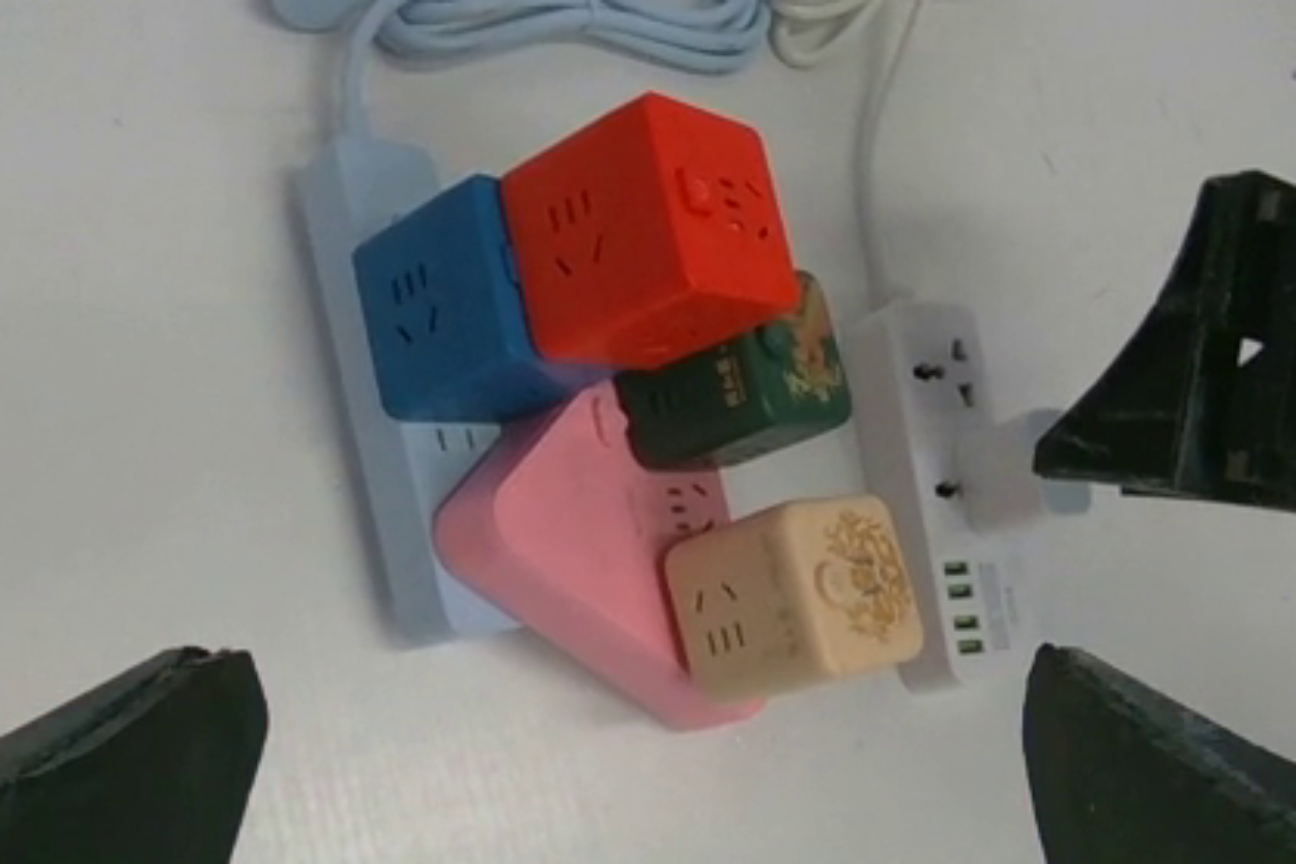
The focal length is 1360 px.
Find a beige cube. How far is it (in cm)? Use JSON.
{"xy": [794, 595], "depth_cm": 41.4}
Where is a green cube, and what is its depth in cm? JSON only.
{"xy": [731, 377], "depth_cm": 43.4}
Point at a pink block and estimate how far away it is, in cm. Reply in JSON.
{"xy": [582, 548], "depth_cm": 43.6}
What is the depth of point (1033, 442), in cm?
52.5
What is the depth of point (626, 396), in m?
0.46
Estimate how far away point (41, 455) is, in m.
0.43
